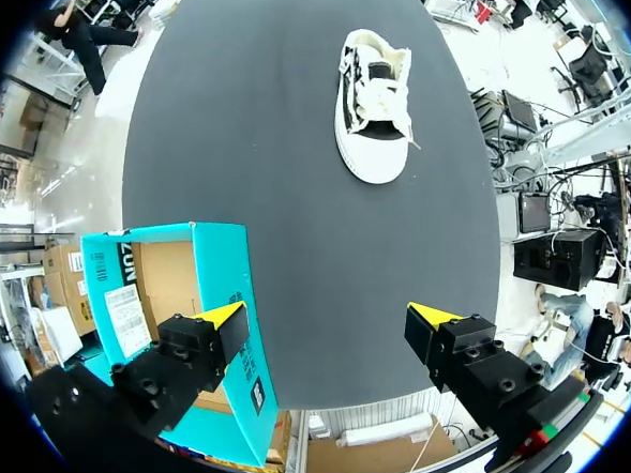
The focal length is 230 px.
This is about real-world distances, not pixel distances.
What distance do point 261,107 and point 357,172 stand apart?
187 mm

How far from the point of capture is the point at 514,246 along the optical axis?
103.5 centimetres

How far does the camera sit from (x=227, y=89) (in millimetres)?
313

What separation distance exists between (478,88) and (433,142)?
1.461 meters

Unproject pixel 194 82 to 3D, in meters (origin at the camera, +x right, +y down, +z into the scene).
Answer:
(-0.239, -0.290, 0.315)

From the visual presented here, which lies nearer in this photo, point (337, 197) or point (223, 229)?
point (223, 229)

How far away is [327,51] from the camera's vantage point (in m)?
0.302

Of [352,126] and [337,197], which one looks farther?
[337,197]

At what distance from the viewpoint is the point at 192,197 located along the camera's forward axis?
32.3cm

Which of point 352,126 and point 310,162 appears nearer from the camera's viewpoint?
point 352,126

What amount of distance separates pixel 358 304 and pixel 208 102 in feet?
1.378

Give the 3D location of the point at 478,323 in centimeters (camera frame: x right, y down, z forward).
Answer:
(6.3, 3.5, 6.7)

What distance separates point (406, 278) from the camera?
0.315 metres

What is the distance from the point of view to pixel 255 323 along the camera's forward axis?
0.310 metres

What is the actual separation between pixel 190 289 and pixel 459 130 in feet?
1.726

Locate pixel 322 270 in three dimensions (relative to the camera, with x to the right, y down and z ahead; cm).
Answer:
(1.0, 4.8, 31.9)

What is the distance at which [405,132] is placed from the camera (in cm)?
25.1

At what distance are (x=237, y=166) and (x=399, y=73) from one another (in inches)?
10.52

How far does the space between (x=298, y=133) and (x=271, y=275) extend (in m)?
0.214

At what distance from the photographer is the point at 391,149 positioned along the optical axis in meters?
0.259

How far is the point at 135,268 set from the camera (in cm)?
30.4
